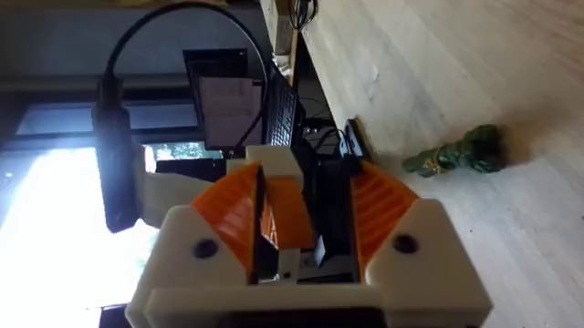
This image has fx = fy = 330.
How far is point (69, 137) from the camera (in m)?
3.28
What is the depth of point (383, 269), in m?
0.11
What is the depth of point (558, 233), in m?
0.20
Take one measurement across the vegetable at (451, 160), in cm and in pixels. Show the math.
True span: about 8.2 cm
Endpoints: (414, 173), (503, 143)
Span in the image = sqrt((503 - 414)^2 + (173 - 143)^2) = 94 px
